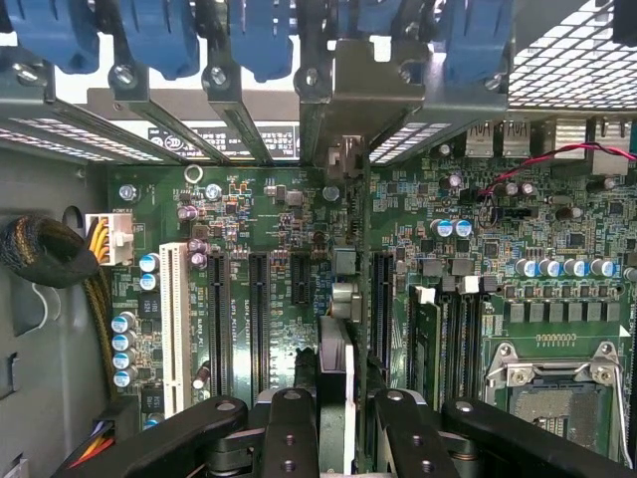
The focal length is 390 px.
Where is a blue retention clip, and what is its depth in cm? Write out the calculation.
Position in the image: (258, 36)
Edges: (231, 41), (290, 39)
Size in pixels = √((290 − 231)² + (41 − 39)²) = 59 px
Real size ≈ 1.1 cm
Distance from the camera = focal length × real size ÷ size in pixels = 390 × 1.1 ÷ 59 = 7.3 cm
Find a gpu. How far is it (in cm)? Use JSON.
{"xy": [336, 362], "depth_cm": 12.7}
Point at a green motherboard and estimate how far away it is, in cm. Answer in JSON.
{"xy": [250, 214], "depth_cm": 19.6}
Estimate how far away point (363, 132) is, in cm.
12.3
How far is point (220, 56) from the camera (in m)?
0.083
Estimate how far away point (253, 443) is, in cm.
9.5
